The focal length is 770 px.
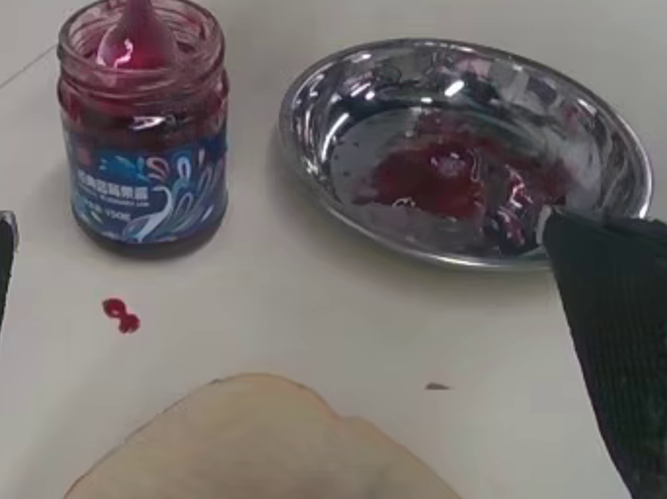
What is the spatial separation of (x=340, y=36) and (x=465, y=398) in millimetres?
209

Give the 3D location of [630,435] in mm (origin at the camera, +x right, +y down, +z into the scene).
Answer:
(31, 20, 89)

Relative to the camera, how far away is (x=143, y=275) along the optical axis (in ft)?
0.871

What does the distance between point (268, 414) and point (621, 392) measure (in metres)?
0.142

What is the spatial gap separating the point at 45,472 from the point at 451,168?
19.4 centimetres

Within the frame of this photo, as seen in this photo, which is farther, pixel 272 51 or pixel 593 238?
pixel 272 51

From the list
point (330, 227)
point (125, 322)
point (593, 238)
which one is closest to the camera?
point (593, 238)

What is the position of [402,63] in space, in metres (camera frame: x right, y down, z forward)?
(0.030, -0.082, 0.344)

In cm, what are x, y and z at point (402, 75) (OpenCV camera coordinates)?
(3.0, -7.7, 34.4)

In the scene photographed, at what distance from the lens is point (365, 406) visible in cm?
24.4

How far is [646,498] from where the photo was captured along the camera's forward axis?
0.290 feet

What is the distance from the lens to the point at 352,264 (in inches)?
11.10

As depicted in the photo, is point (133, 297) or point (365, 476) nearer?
point (365, 476)

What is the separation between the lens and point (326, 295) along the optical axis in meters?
0.271

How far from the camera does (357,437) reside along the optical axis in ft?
0.716

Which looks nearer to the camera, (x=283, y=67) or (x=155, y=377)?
(x=155, y=377)

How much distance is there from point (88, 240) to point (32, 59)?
5.01 inches

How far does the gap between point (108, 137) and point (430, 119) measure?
0.160 meters

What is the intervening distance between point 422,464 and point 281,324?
6.7 cm

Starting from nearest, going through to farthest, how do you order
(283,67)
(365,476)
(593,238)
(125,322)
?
(593,238), (365,476), (125,322), (283,67)

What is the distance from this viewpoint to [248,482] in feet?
0.673

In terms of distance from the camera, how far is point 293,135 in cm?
29.3

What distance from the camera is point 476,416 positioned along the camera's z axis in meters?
0.247
